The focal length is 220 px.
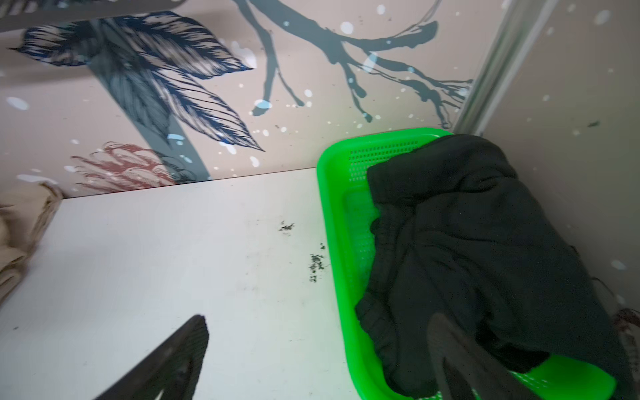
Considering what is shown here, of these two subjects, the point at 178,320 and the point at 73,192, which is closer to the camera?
the point at 178,320

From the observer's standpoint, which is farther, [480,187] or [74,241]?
[74,241]

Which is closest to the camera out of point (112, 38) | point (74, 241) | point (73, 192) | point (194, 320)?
point (194, 320)

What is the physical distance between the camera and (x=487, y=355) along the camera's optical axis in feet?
0.230

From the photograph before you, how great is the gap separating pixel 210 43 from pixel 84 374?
0.491 metres

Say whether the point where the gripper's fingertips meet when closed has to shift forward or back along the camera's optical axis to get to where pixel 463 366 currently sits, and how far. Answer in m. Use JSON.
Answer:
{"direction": "back", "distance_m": 0.021}

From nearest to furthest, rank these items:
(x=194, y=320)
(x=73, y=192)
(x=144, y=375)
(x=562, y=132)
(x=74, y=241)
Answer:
1. (x=144, y=375)
2. (x=194, y=320)
3. (x=562, y=132)
4. (x=74, y=241)
5. (x=73, y=192)

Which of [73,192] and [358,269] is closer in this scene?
[358,269]

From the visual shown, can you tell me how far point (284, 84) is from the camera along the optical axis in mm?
397

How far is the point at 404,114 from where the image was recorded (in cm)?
45.2

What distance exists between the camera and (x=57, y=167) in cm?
47.8

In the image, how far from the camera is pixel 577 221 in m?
0.285

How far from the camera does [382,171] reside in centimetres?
41.2

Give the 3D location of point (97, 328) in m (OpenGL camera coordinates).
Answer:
(-0.352, -0.197, -0.356)

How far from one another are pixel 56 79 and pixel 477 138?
681 mm

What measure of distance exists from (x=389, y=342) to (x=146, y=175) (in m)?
0.581

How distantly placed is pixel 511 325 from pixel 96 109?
68.8 cm

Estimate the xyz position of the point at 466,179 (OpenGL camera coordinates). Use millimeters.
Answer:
(229, 24, -347)

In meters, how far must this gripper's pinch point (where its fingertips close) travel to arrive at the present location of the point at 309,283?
0.289

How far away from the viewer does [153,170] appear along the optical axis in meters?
0.507

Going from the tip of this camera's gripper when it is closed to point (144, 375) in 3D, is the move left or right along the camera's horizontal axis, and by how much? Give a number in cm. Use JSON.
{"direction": "left", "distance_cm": 4.8}

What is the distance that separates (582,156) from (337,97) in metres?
0.347

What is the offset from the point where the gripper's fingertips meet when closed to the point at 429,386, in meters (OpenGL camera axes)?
(0.117, -0.135, -0.139)

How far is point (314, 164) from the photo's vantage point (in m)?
0.531

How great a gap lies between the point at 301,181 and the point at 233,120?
0.178m

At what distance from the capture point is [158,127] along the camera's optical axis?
17.17 inches

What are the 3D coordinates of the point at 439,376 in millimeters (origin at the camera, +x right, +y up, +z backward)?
(46, -65, -86)
